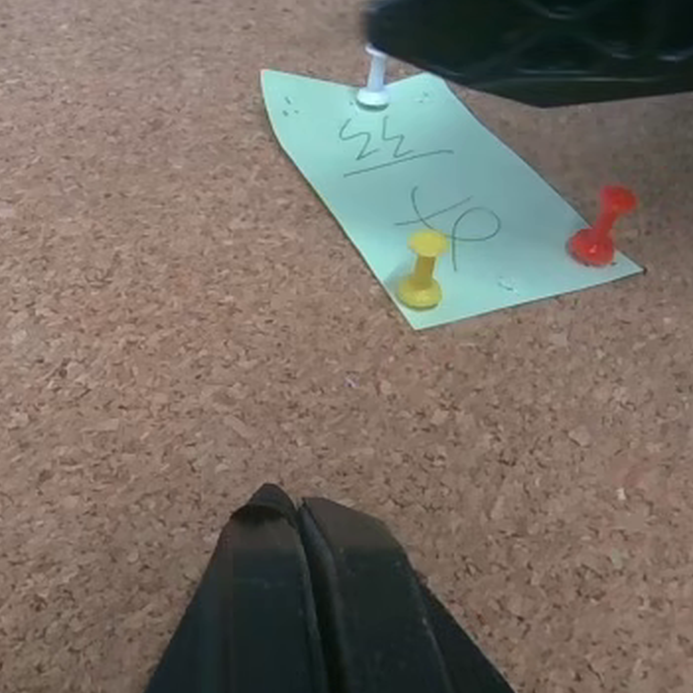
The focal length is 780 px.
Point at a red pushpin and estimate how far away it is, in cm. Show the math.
Pixel: (591, 243)
Edges: (584, 264), (622, 188)
Size in the image = sqrt((622 - 584)^2 + (264 - 188)^2) = 85 px
Real size: about 1.5 cm
Depth = focal length * real size / size in the image = 780 * 1.5 / 85 = 13.8 cm
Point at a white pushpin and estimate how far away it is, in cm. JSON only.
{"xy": [372, 95], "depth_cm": 17.7}
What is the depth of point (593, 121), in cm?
18.0
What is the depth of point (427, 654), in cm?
6.7
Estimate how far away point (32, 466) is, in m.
0.110
